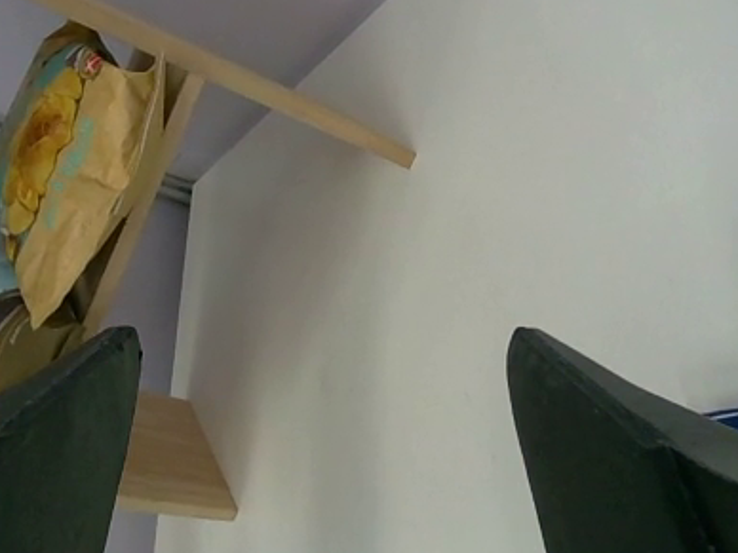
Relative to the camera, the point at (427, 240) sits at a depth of 24.0 inches.
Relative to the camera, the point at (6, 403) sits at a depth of 4.0 inches.
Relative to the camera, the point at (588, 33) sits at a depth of 20.6 inches.
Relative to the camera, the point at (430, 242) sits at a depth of 23.8 inches.
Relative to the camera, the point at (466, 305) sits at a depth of 21.7 inches.
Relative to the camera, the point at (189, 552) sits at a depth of 31.1 inches.
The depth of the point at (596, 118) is 19.6 inches.
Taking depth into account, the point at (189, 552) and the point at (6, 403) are 29.7 inches apart.
